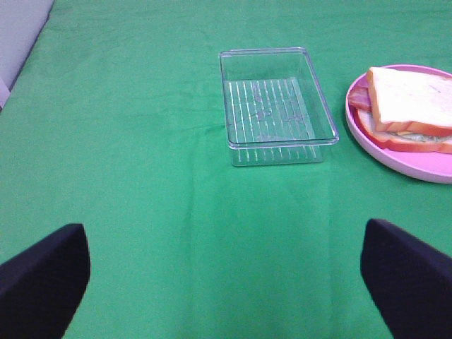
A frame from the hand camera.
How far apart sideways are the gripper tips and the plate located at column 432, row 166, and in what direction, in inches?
right by 10.5 inches
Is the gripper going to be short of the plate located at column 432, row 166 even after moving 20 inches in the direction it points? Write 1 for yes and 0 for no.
0
